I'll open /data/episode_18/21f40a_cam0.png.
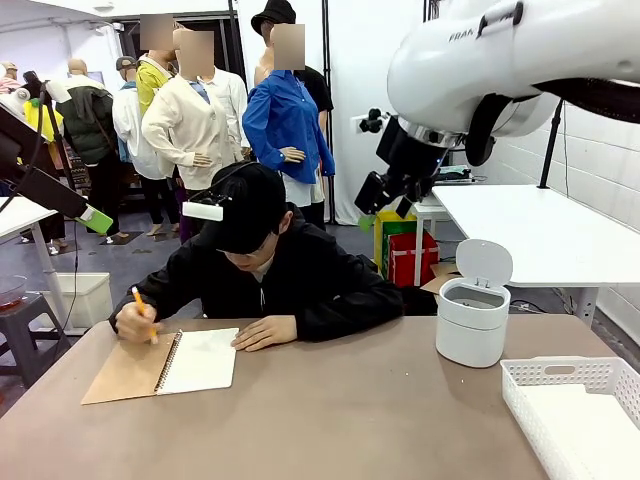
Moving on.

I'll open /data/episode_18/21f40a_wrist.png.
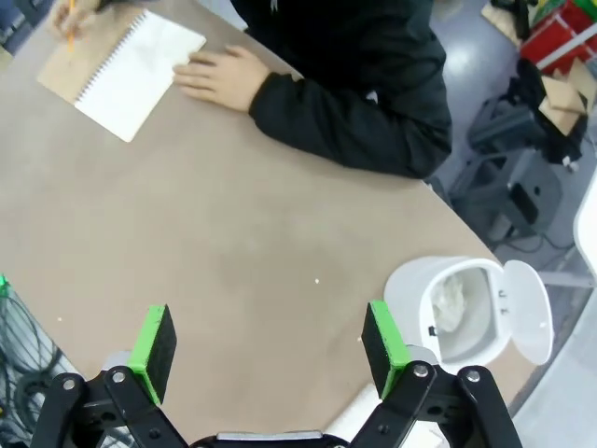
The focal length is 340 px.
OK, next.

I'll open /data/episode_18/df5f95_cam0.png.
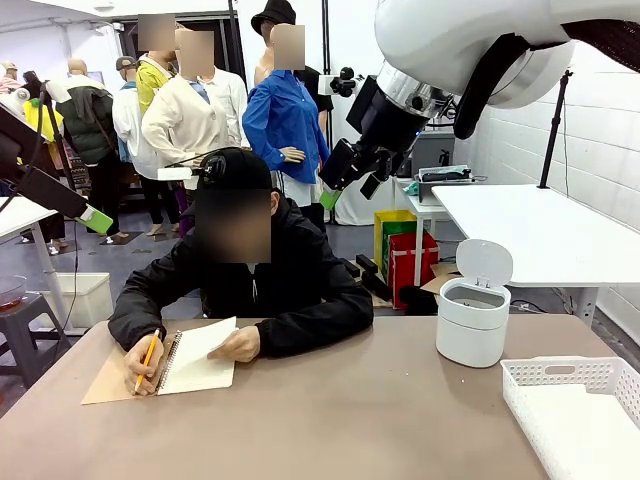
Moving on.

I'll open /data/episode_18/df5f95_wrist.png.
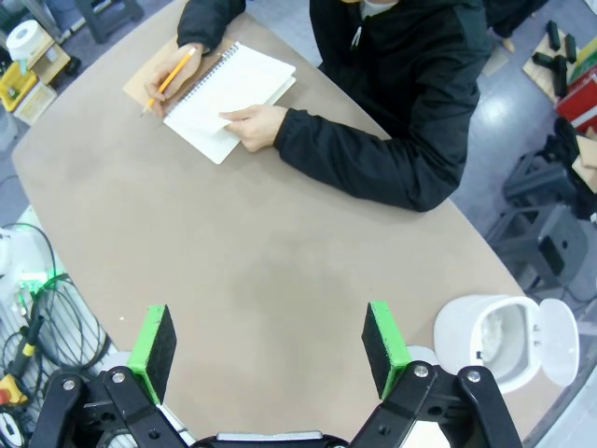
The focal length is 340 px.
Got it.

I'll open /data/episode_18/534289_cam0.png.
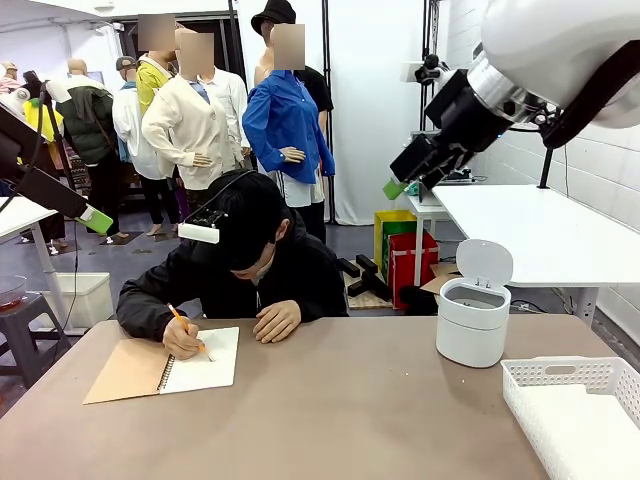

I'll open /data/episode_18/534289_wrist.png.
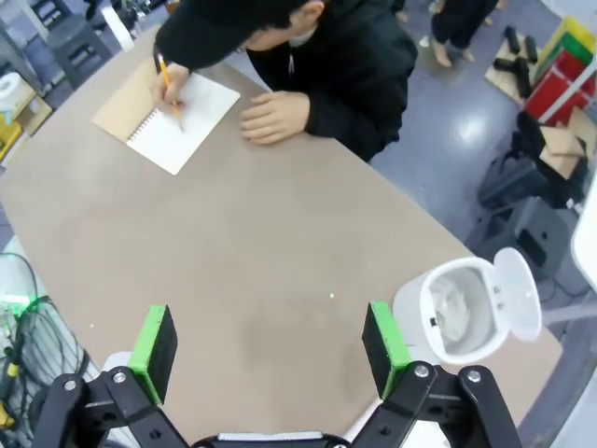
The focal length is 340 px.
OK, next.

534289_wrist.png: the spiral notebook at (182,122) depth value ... 616 millimeters.
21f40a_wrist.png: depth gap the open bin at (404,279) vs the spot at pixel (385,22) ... 74 millimeters.
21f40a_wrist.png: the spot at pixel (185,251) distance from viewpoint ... 466 millimeters.
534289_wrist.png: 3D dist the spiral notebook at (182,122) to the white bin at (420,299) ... 529 millimeters.
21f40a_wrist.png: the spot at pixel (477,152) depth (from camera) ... 1450 millimeters.
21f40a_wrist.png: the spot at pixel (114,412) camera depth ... 80 millimeters.
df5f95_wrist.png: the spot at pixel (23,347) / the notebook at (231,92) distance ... 731 millimeters.
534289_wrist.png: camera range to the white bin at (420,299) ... 399 millimeters.
